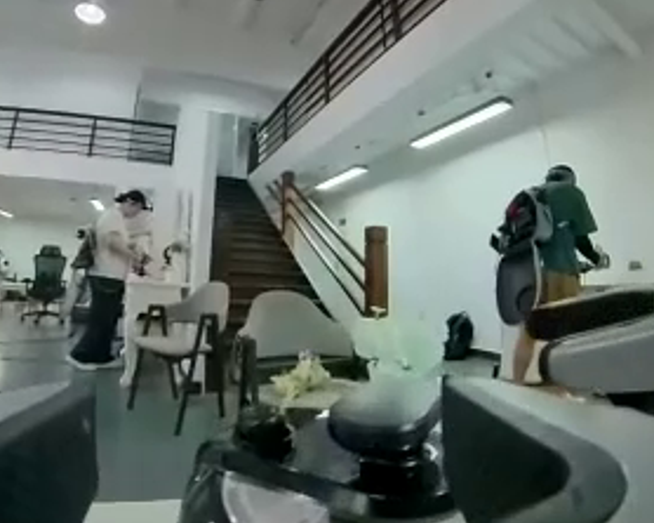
Pick the nearer of point column 316, row 20 and point column 434, row 24.
(A) point column 316, row 20 (B) point column 434, row 24
B
Pick the nearer of point column 184, row 27 and point column 64, row 166.
(A) point column 64, row 166 (B) point column 184, row 27
A
How distant is point column 64, row 166 from point column 434, row 24?
(A) 13.4 m (B) 5.6 m (C) 3.6 m (D) 8.6 m
B
I need to know if point column 269, row 166 is closer than 2.7 m to the camera.
(A) Yes (B) No
B
How far away from the viewer does point column 64, row 10 sit?
(A) 7.2 m (B) 2.6 m (C) 12.1 m (D) 4.3 m
D
Depth reading at point column 99, row 107?
(A) 2.8 m (B) 4.9 m
B
Measure point column 184, row 27 to point column 316, row 20, straight line.
(A) 1.2 m (B) 1.7 m (C) 2.6 m
C
